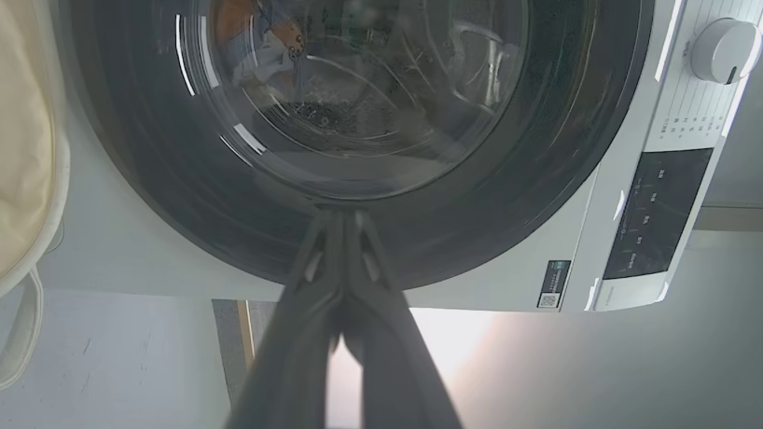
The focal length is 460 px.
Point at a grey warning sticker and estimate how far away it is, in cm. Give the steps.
Location: (556, 266)
Opposite edges: (548, 308), (559, 260)
Size in pixels = sqrt((559 - 548)^2 + (308 - 260)^2) = 49 px
Physical size: about 5.6 cm
Depth = focal length * physical size / size in pixels = 460 * 5.6 / 49 = 52.6 cm
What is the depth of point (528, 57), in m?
0.415
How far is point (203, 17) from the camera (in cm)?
41.6
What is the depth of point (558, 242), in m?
0.491
